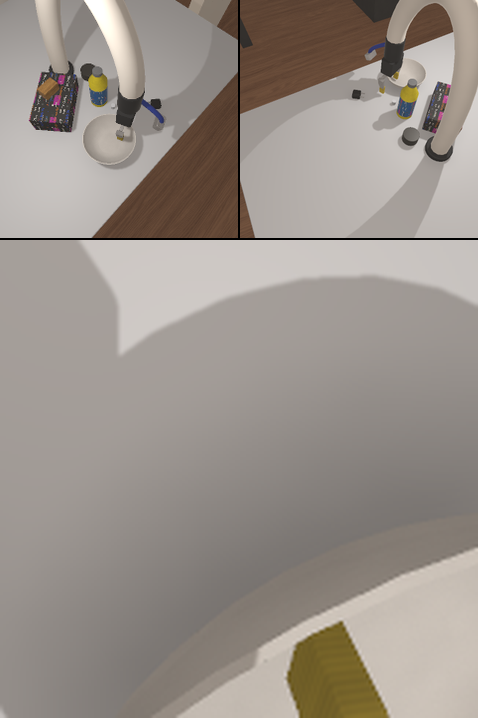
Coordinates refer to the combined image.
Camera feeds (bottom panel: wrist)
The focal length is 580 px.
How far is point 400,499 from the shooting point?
137 millimetres

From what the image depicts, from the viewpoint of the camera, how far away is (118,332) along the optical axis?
104 mm

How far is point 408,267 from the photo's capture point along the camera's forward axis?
112 millimetres

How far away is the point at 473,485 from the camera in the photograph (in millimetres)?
141
